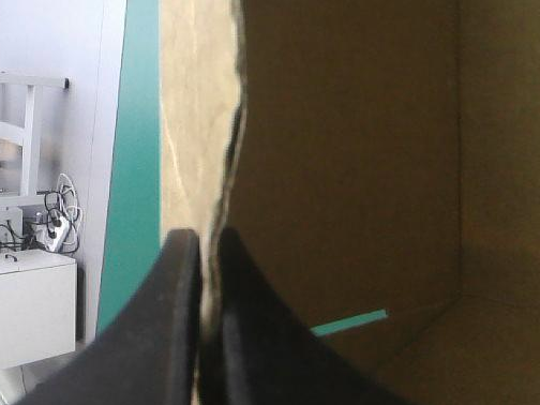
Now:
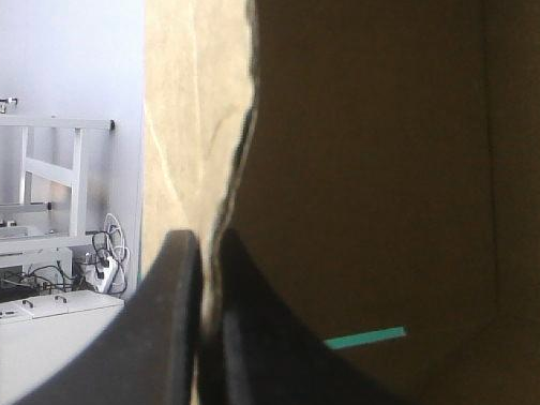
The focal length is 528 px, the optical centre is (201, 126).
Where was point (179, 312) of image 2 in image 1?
on the gripper
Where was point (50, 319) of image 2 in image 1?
[0, 278]
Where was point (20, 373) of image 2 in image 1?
out of view
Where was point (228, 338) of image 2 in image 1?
on the gripper
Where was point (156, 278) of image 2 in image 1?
on the gripper
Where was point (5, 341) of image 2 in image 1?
out of view
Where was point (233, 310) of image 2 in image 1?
on the gripper
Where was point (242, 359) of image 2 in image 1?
on the gripper
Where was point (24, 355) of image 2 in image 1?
out of view
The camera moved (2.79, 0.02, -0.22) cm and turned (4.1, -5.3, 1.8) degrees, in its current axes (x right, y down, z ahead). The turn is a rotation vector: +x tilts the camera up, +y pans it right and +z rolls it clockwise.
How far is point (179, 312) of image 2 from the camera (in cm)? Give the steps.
Match in image 1: it moves with the camera, so can't triangulate
Depth ≈ 8.2 cm
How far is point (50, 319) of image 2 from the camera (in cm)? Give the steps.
Match in image 1: (0, 278)
Lens distortion: small
With the camera's turn undone = (0, 278) rotated by (-4.1, 5.3, -1.8) degrees = (56, 320)
Shift in x = 56 - 50 = 6 px, too small to triangulate
Depth ≈ 237.9 cm
